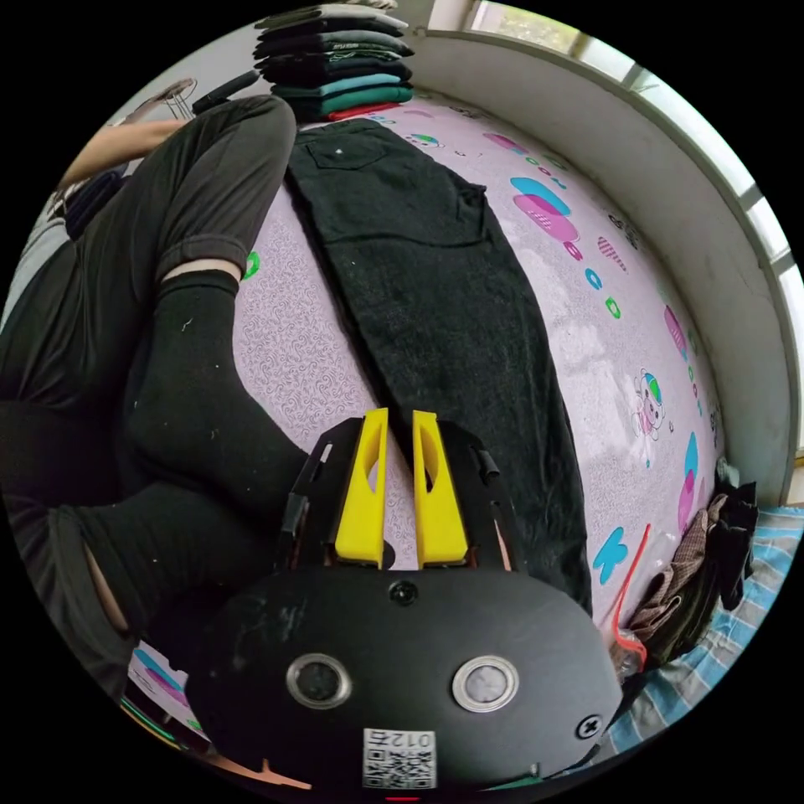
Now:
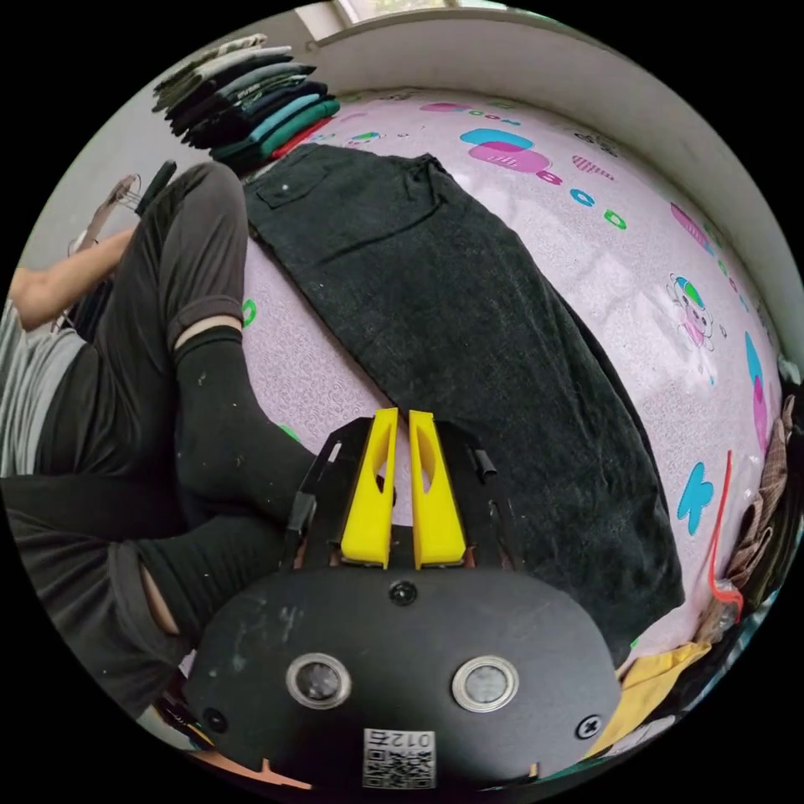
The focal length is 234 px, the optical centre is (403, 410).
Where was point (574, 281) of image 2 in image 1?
[562, 352]
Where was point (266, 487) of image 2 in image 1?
[242, 474]
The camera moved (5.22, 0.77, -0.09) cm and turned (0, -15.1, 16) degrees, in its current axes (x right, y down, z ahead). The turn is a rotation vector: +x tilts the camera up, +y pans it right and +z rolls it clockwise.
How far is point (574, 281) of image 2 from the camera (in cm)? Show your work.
Match in image 1: (562, 352)
Lens distortion: too large to triangulate
Depth ≈ 22.8 cm
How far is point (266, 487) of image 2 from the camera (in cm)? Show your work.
Match in image 1: (242, 474)
Lens distortion: too large to triangulate
Depth ≈ 16.6 cm
